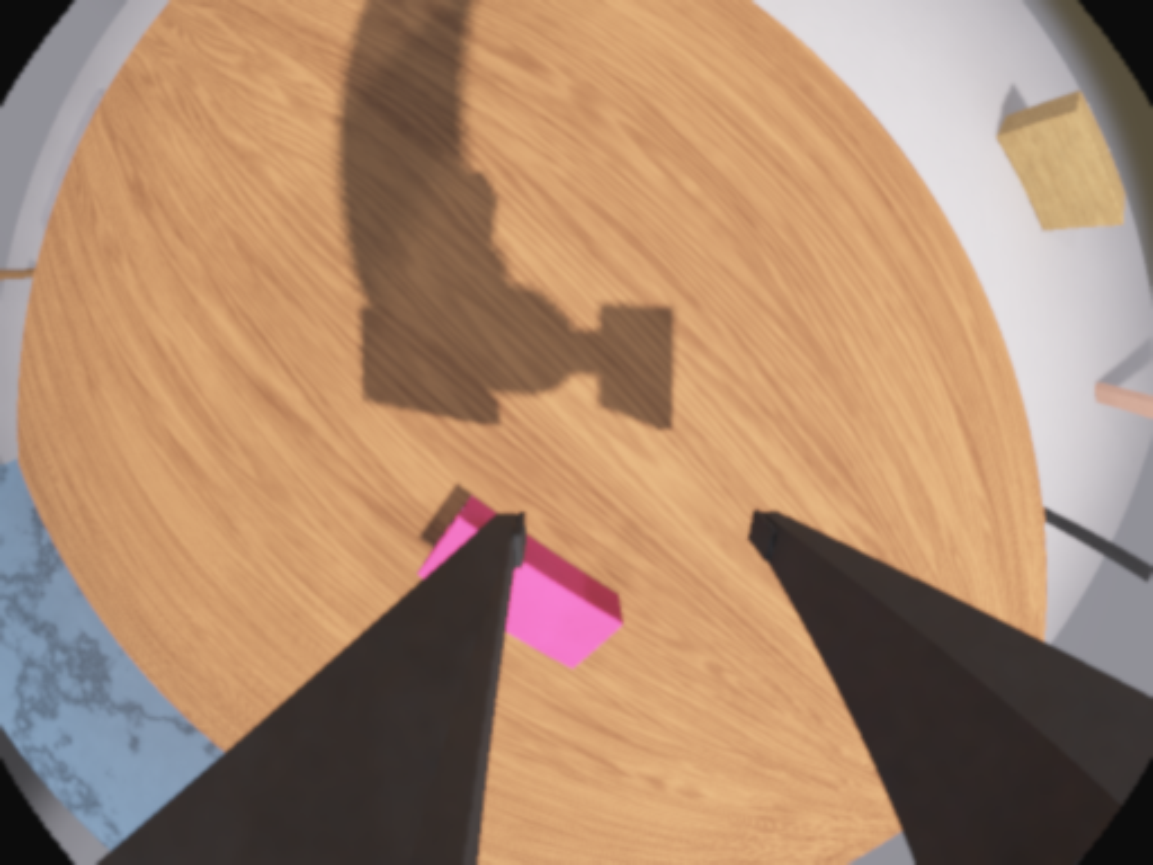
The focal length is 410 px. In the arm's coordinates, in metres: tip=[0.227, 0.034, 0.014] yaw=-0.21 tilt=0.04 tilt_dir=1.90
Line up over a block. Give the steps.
Block: at (543, 593)
Spot straight below the gripper: (618, 455)
Gap right in the image ≈ -0.033 m
Gap up in the image ≈ -0.059 m
Image right, in the arm's axes = (cos(yaw), sin(yaw)) = (cos(-0.21), sin(-0.21)) = (0.978, -0.208)
Image up, in the arm's axes = (-sin(yaw), cos(yaw)) = (0.208, 0.978)
Move = gap right × image right + gap up × image up = -0.033 × (0.978, -0.208) + (-0.059) × (0.208, 0.978) = (-0.045, -0.051) m
Target = tip + move = (0.227, 0.034) + (-0.045, -0.051) = (0.182, -0.017) m
Distance to move = √((-0.045)² + (-0.051)²) = 0.068 m
Lined up before moving (within 0.02 m)? 0.068 ≥ 0.02, so no
